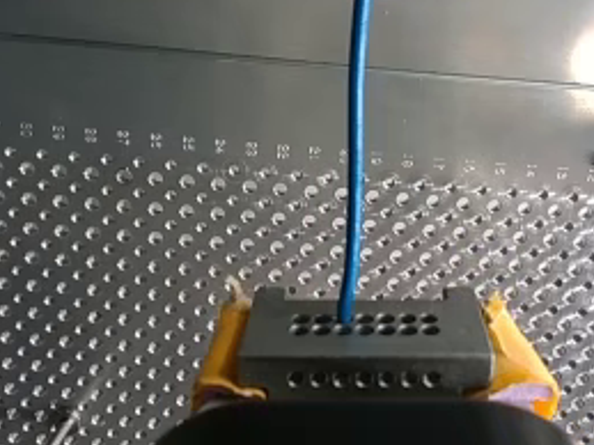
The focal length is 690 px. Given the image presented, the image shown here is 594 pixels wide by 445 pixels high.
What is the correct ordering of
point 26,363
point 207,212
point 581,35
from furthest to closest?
point 26,363 → point 207,212 → point 581,35

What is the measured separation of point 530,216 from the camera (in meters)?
0.441

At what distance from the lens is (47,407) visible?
506mm

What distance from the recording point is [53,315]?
484 mm

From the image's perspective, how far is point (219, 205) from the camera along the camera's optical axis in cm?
45.3

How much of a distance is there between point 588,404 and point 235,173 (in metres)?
0.298

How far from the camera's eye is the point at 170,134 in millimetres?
442

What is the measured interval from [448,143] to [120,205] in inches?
8.46

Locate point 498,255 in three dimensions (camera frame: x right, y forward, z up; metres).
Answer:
(0.134, 0.450, -0.022)

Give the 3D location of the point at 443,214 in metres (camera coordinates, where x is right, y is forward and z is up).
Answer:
(0.096, 0.445, 0.005)

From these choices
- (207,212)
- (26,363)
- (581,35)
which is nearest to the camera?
(581,35)

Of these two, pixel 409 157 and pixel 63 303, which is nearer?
pixel 409 157

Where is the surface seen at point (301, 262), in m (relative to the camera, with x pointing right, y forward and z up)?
(0.003, 0.461, -0.027)

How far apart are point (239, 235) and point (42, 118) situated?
0.141 m

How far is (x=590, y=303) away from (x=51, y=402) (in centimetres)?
38.3

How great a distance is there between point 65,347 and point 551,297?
13.19 inches

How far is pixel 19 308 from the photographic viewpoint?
48.4cm

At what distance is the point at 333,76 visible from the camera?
1.389 ft

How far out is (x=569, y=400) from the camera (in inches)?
18.86

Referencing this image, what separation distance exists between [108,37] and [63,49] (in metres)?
0.029

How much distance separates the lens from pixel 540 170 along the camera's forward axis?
1.418 feet

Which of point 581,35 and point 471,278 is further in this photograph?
point 471,278
